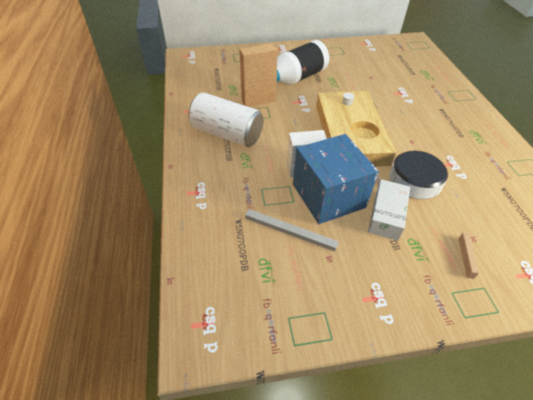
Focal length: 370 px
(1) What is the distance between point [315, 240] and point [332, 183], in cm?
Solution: 9
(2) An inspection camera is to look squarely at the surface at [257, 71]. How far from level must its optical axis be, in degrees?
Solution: 0
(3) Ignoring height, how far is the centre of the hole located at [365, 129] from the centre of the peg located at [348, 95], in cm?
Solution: 8
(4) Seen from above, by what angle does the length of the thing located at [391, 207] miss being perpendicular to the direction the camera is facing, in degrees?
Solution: 71
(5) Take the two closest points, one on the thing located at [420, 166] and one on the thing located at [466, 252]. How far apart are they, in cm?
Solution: 8
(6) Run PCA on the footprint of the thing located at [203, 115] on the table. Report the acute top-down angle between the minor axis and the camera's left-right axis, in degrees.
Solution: 64
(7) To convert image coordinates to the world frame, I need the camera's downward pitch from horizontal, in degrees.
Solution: 49
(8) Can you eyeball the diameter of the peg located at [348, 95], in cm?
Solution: 2
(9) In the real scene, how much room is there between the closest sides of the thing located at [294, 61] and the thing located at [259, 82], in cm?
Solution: 1
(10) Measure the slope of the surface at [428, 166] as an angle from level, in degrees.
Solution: 0
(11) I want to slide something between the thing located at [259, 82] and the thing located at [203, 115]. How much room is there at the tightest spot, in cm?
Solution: 5
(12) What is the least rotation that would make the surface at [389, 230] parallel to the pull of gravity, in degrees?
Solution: 0
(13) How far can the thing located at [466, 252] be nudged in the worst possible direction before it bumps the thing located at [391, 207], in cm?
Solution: 8
